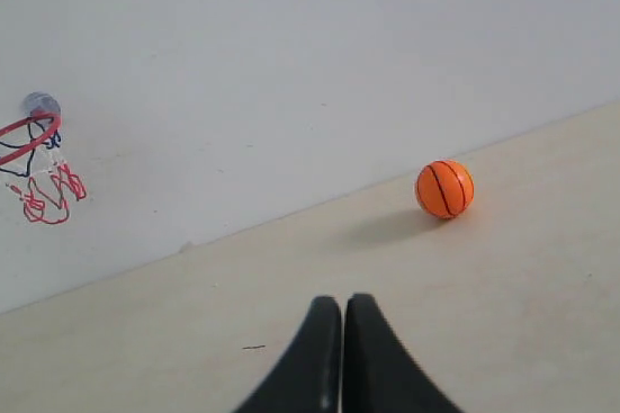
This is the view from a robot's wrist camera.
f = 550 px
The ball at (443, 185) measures 5.9 centimeters across.
